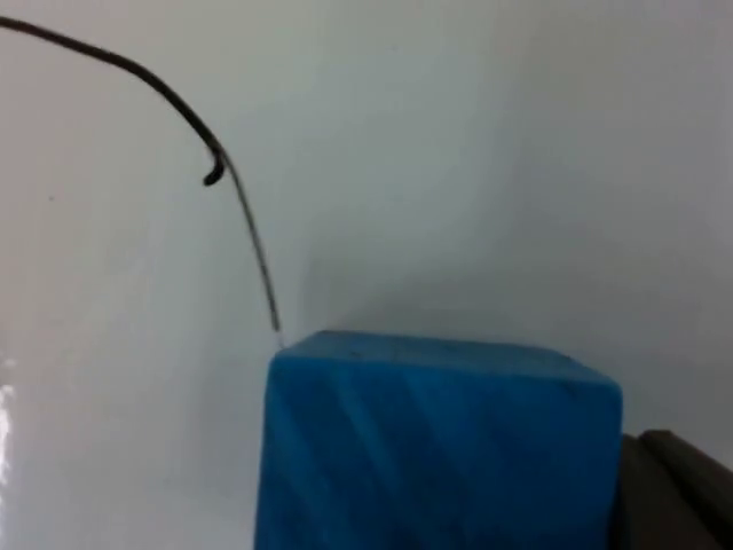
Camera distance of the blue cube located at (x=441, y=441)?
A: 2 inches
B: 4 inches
B: 4 inches
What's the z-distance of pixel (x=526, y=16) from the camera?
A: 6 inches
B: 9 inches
A: 6 inches
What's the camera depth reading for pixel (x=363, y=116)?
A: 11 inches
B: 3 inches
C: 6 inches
C: 6 inches
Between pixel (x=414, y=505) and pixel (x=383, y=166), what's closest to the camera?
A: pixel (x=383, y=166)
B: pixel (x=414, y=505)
B: pixel (x=414, y=505)
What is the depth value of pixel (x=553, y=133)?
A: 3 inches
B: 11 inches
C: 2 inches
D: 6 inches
D: 6 inches
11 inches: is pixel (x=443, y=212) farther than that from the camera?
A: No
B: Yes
A: No
